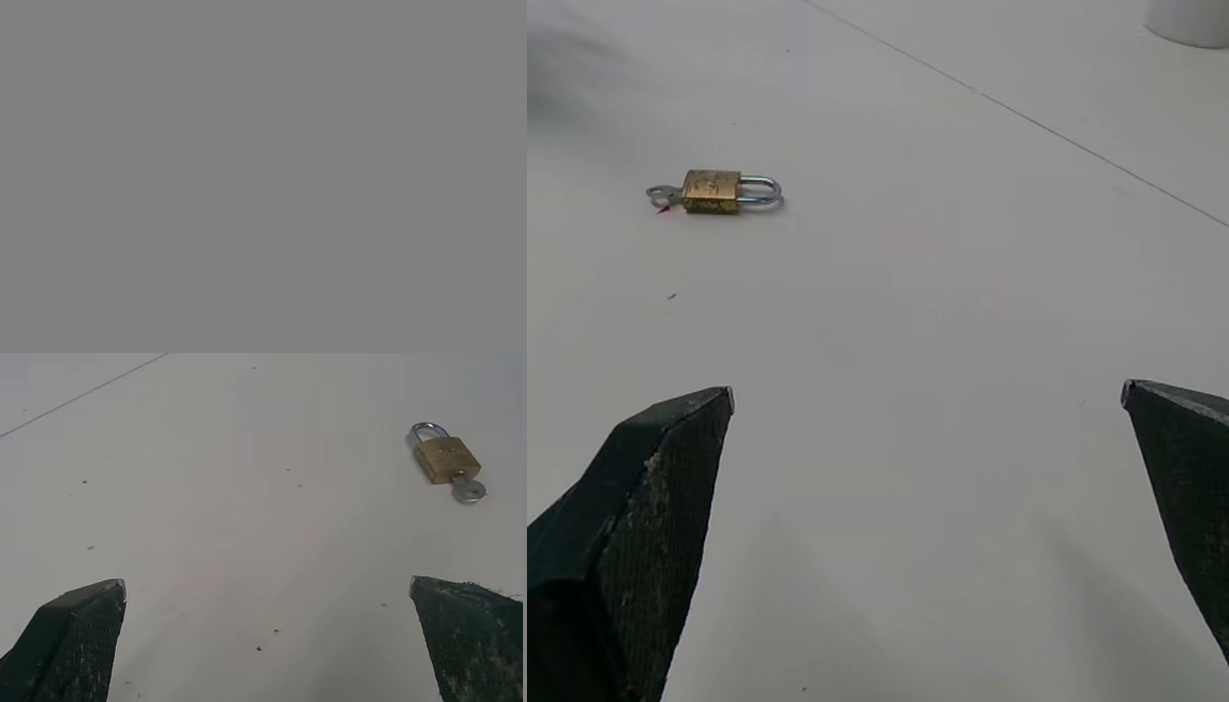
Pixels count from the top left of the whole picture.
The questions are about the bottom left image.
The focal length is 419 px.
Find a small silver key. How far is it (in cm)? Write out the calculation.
Pixel: (470, 488)
Endpoints: (453, 485), (482, 496)
Size in pixels = sqrt((482 - 453)**2 + (496 - 485)**2) = 31 px
Physical size ~ 1.4 cm
Depth = focal length * physical size / size in pixels = 419 * 1.4 / 31 = 18.9 cm
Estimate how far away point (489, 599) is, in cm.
7.7
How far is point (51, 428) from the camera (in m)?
0.226
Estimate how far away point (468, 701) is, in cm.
7.8
